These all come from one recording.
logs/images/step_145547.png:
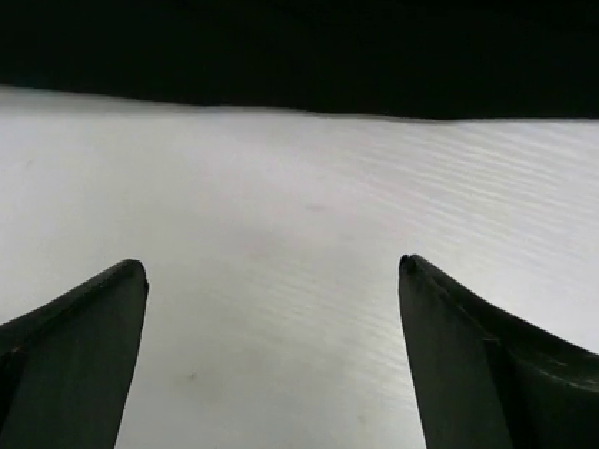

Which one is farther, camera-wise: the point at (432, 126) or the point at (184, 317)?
point at (184, 317)
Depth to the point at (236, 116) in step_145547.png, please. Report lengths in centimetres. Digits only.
25.9
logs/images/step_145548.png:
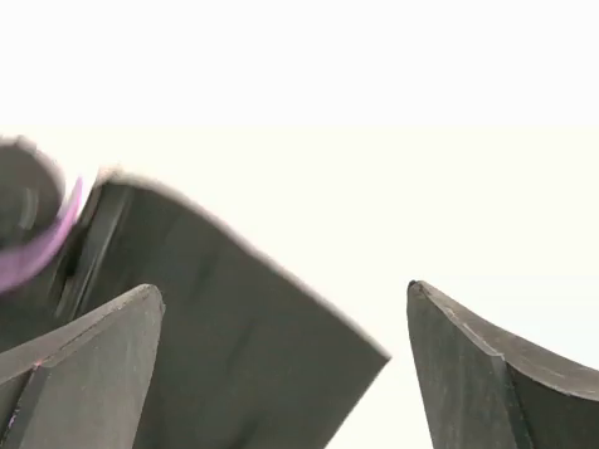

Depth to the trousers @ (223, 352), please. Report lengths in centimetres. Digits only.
49.3
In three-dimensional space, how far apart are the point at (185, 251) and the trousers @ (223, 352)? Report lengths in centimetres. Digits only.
11.0
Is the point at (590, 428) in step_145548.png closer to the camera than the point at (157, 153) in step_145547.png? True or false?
true
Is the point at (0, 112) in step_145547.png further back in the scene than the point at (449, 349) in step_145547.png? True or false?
true
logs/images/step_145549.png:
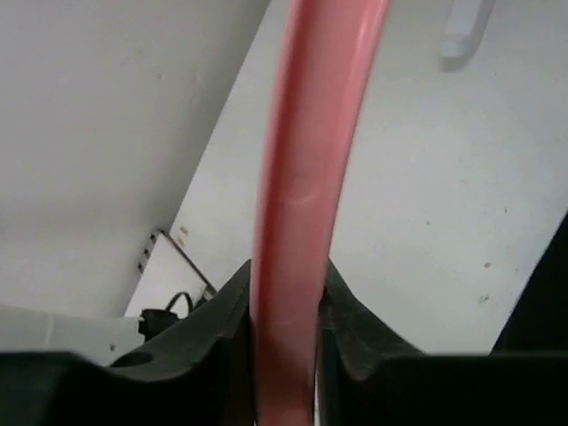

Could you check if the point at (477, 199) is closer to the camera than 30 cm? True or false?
false
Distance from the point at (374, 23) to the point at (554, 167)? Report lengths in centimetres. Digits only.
33.3
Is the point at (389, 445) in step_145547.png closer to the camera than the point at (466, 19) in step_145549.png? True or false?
true
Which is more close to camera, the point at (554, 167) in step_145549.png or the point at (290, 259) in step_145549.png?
point at (290, 259) in step_145549.png
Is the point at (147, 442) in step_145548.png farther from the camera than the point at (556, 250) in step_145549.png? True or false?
true
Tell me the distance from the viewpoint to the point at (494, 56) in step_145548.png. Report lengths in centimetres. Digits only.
61.2
